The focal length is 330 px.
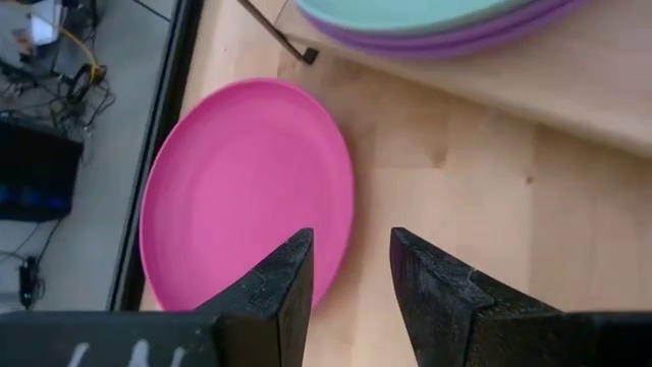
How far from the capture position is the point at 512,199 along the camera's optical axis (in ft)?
0.588

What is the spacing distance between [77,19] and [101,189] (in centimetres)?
133.4

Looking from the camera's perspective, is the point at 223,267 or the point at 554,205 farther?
the point at 223,267

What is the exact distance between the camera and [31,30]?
7.225ft

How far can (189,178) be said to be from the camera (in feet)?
0.934

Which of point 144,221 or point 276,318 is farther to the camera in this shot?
point 144,221

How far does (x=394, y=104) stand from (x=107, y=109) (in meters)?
2.306

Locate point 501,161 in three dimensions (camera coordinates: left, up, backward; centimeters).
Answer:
(-9.8, 1.4, -18.5)

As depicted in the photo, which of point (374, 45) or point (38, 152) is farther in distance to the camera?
point (38, 152)

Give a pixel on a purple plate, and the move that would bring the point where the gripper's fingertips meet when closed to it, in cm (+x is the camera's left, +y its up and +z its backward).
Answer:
[479, 33], offset (-5.1, 8.2, -2.4)

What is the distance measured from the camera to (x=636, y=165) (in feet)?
0.517

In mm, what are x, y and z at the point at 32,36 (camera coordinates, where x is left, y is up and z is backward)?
(1983, 1005, -2186)

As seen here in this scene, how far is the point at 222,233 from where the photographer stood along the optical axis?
260 mm

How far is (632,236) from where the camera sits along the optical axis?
0.503ft

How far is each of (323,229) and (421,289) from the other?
0.440 ft

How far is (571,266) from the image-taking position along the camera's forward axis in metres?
0.162

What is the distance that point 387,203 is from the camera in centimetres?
21.1

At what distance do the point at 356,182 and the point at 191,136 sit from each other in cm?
15.6
